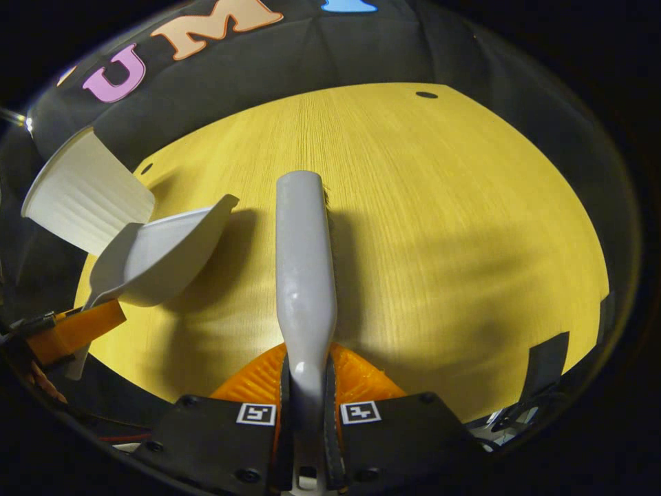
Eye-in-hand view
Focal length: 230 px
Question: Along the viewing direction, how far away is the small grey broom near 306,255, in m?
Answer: I'd say 0.121 m.

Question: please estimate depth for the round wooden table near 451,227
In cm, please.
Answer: The round wooden table near 451,227 sits about 18.2 cm away.

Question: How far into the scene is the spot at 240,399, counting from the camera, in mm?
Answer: Roughly 69 mm.

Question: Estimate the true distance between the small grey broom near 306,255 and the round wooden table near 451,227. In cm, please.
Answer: Just about 13.9 cm.

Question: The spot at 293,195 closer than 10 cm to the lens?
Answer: No.

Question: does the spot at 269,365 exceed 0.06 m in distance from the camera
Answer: Yes.

